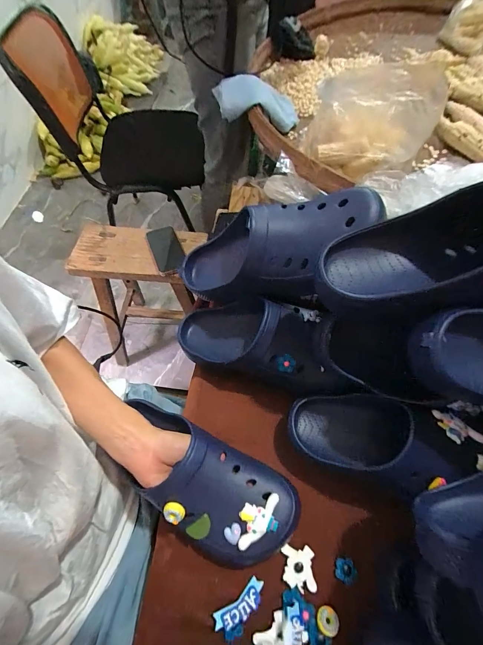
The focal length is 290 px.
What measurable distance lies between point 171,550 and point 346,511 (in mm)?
228

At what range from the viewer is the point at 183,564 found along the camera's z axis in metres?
0.358

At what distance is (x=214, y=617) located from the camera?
327 mm

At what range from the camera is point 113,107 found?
2104mm

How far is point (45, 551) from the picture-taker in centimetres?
26.7

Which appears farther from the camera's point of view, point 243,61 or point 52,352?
point 243,61

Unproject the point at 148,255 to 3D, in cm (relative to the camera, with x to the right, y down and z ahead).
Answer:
(-24.7, -17.9, 78.6)

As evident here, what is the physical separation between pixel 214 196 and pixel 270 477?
108.2 centimetres

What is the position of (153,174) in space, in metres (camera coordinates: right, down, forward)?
(-0.429, -0.716, 1.431)

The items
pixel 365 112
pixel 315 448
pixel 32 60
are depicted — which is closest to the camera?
pixel 315 448

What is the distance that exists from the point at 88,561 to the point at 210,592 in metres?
0.158

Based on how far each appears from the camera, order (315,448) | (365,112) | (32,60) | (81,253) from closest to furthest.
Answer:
(315,448) < (365,112) < (81,253) < (32,60)

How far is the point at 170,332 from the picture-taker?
1.244m

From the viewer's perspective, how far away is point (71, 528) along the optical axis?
0.299 meters

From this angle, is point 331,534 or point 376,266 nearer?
point 376,266

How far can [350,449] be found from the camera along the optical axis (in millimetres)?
385

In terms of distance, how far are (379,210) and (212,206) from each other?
984mm

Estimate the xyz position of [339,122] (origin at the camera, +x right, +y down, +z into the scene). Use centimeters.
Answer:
(20.0, -40.9, 60.2)

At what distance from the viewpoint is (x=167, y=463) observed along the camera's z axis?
1.110ft

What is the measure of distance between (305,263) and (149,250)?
1.816ft

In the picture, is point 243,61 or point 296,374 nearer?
point 296,374

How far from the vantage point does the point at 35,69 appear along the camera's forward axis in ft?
3.858

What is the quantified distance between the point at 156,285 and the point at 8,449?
116.8cm
